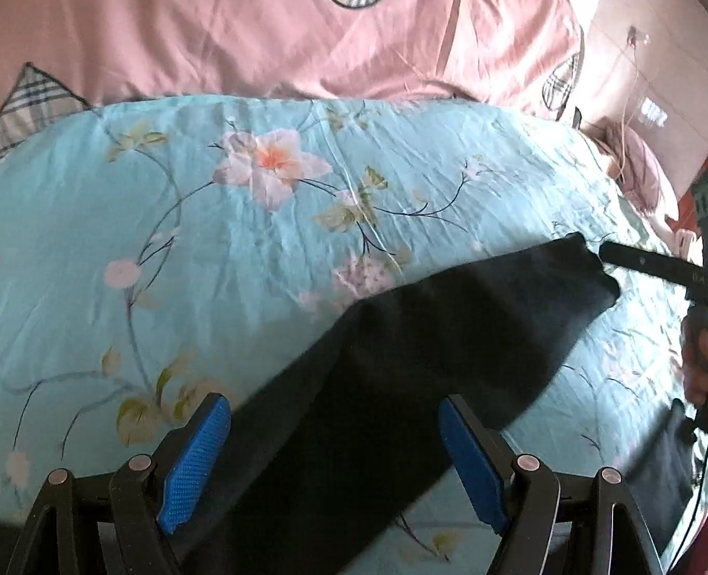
Q1. How far away from the viewer does pixel x=312, y=500 sit?
A1. Around 0.145 meters

Q2. Depth reading at the black pants at x=444, y=337?
A2. Around 0.204 meters

Q3. In the actual world, the blue floral bedspread at x=184, y=221 is how far from the black pants at x=444, y=337?
A3. Around 0.219 meters

Q4. Pixel x=329, y=530 vs pixel x=199, y=193: is the first one nearer the camera?
A4. Yep

Q5. At what distance from the camera does the blue floral bedspread at x=184, y=221 appear?
A5. Around 0.234 meters

Q6. If I'm looking through this camera, how far away is pixel x=482, y=161?
A6. Around 0.350 meters

